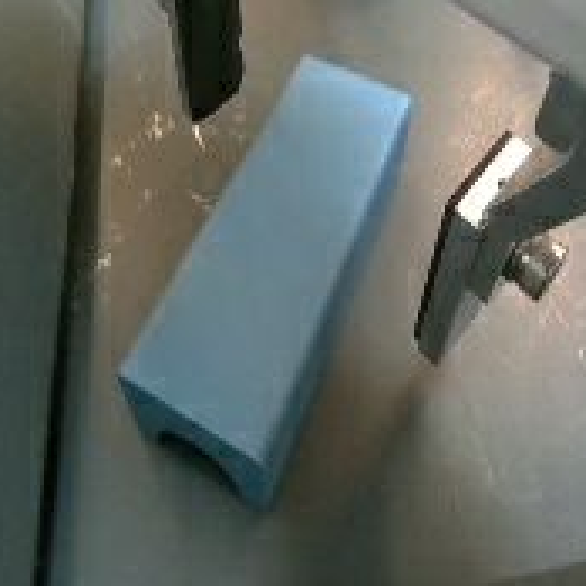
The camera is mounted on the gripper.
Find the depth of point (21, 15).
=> 17.7 cm
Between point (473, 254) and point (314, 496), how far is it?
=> 5.8 cm
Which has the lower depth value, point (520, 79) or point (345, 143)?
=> Point (345, 143)
